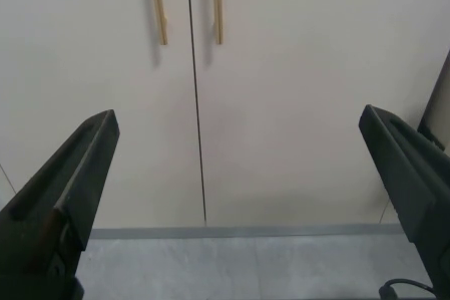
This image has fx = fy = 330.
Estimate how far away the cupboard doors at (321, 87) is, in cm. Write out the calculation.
Real size ≈ 39.1 cm
Endpoints: (197, 87), (432, 87)
Apparent size = 432 - 197 = 235 px
Distance = focal length · real size / apparent size = 330 · 39.1 / 235 = 54.9 cm
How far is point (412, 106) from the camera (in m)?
0.565
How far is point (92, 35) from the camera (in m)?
0.471
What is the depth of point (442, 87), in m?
0.529
